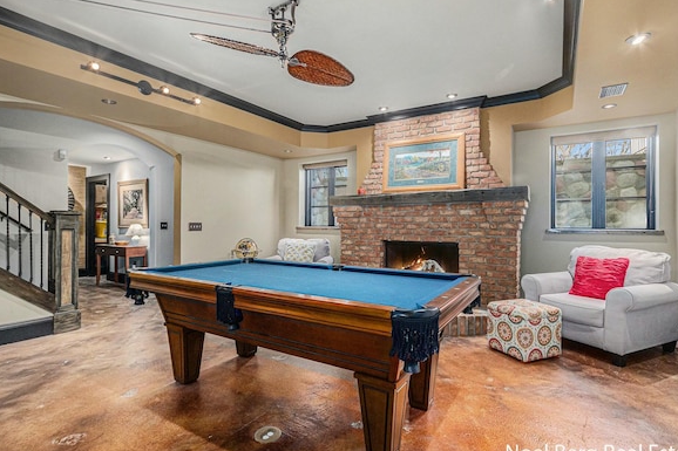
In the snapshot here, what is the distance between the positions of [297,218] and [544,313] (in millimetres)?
4431

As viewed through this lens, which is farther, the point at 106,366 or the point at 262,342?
the point at 106,366

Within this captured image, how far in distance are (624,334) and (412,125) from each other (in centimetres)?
334

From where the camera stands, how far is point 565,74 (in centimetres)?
352

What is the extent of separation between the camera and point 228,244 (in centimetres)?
563

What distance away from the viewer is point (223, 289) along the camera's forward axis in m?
1.82

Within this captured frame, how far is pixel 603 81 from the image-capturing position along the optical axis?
2.95m

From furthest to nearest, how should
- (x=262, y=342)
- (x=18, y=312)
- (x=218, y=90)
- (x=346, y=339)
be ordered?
(x=218, y=90) > (x=18, y=312) > (x=262, y=342) > (x=346, y=339)

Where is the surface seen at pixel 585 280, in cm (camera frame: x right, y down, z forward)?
(243, 54, 336)

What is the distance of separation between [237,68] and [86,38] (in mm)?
1270

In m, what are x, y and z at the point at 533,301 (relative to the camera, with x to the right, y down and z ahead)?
(1.86, 0.73, 3.28)

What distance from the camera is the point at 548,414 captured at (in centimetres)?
204

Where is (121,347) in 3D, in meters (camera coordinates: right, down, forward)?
(-1.99, 1.12, 3.21)

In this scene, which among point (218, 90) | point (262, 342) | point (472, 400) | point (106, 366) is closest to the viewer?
point (262, 342)

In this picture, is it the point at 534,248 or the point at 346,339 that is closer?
the point at 346,339

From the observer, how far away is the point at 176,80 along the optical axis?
3812mm

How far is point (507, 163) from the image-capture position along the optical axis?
14.2 ft

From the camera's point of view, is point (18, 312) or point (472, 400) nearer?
point (472, 400)

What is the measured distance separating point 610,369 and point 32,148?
6778 mm

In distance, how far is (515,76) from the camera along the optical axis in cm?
370

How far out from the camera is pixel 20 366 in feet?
9.14

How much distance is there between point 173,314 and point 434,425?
1.76 metres

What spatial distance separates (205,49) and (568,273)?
429 cm
